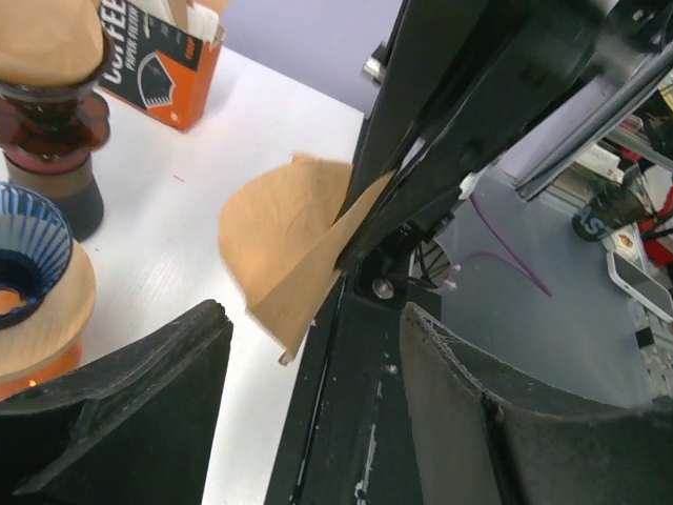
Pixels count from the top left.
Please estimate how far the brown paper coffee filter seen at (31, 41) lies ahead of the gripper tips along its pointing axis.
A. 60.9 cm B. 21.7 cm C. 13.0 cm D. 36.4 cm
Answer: B
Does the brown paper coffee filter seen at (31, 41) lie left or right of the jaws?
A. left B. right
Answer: A
